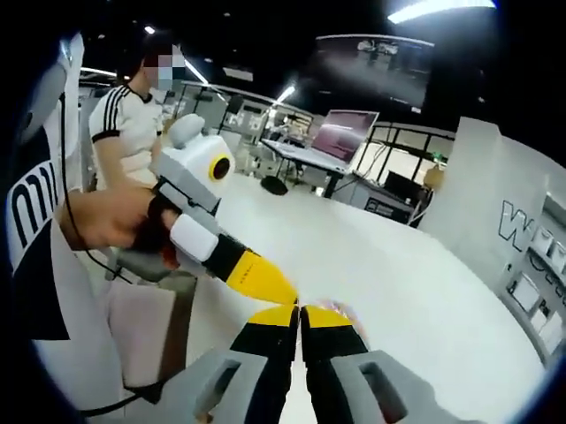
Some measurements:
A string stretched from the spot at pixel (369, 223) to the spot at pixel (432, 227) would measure 7.8 ft.
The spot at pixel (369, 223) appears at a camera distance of 2.1 ft.
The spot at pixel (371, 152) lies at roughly 14.5 ft from the camera.
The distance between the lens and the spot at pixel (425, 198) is 7.2 ft.
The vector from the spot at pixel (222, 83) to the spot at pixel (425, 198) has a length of 19.2 ft.
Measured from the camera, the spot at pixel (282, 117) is 16.4 ft away.
